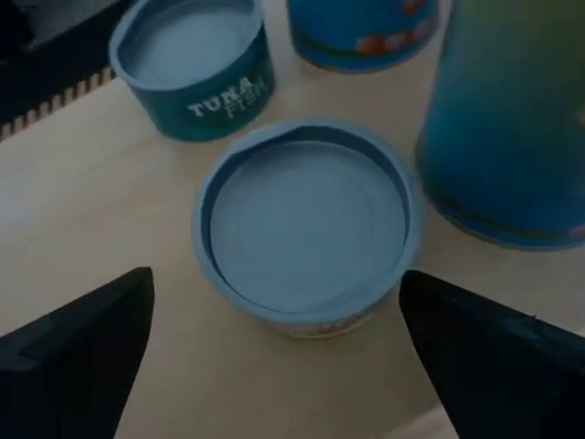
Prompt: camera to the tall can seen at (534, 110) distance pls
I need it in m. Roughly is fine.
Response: 0.08 meters

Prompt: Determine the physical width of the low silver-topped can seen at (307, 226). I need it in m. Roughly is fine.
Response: 0.06 meters

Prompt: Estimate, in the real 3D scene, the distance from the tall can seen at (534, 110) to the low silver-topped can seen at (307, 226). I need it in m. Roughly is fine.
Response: 0.06 meters

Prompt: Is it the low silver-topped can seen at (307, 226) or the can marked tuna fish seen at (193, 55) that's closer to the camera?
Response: the low silver-topped can

